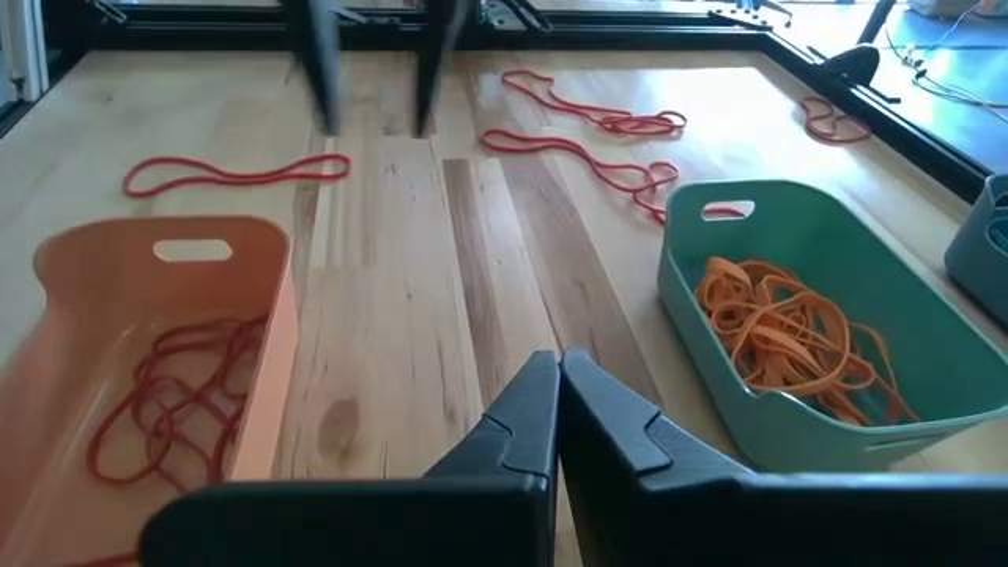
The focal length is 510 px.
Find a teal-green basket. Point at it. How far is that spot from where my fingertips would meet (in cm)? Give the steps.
Where the fingertips would meet: pixel (563, 372), depth ≈ 10.9 cm
Teal-green basket: pixel (799, 233), depth ≈ 29.8 cm
Ahead = object depth - fingertip depth = 29.8 - 10.9 = 18.9 cm
Right of the fingertips ≈ 15.6 cm
Down from the fingertips ≈ -4.8 cm
Straight-line distance = √(ahead² + right² + down²) = √(18.9² + 15.6² + (-4.8)²) = 25.0 cm
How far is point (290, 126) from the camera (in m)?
0.41
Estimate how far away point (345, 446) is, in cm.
22.2
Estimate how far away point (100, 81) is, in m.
0.44
